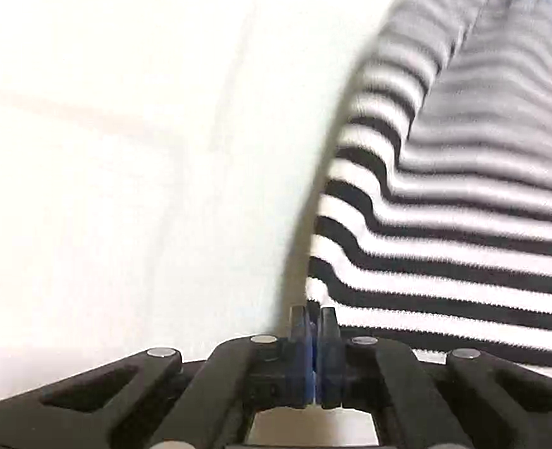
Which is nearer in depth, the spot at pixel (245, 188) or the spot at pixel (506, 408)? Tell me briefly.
The spot at pixel (506, 408) is nearer the lens.
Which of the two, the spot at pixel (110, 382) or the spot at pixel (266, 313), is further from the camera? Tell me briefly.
The spot at pixel (266, 313) is the farther one.
